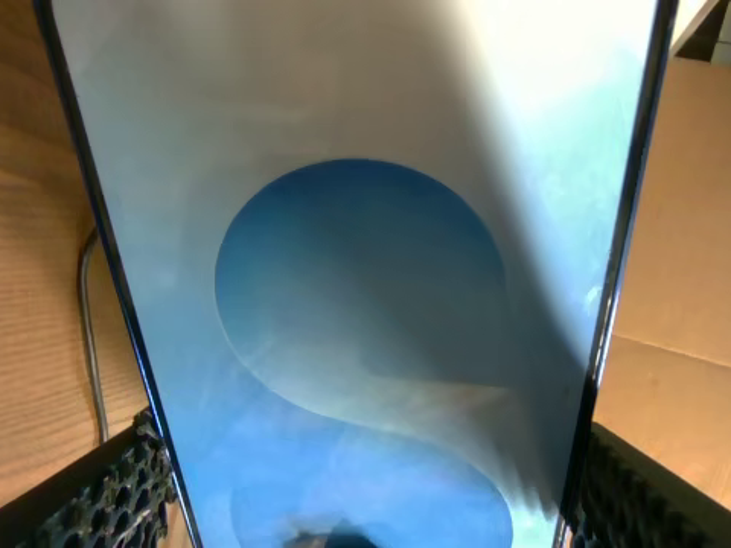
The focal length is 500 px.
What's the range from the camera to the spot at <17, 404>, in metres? 0.266 metres.
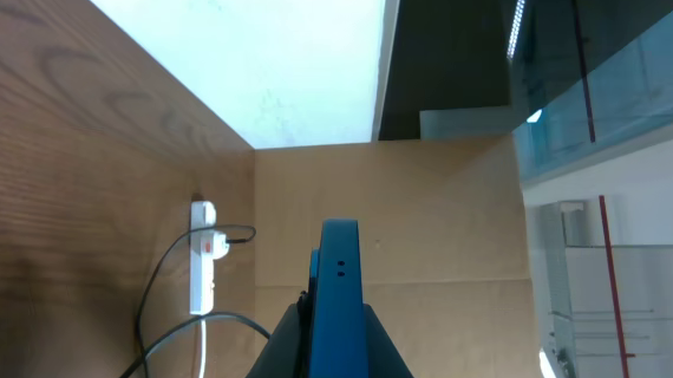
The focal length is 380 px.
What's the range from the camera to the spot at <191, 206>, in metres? 0.716 metres.
